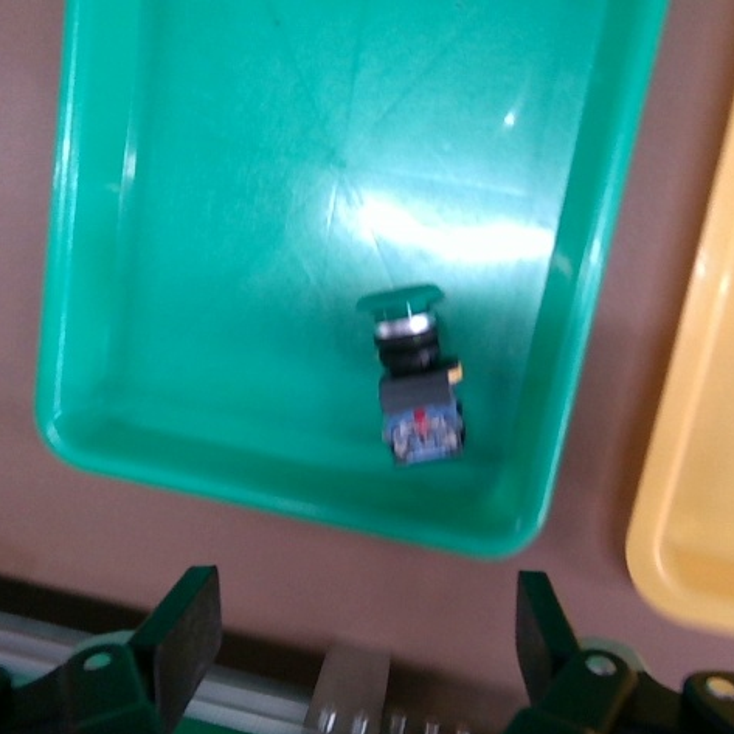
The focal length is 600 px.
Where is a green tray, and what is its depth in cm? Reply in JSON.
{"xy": [272, 162], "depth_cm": 28.5}
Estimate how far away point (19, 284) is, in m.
0.308
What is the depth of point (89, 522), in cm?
32.6
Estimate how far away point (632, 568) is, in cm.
27.4
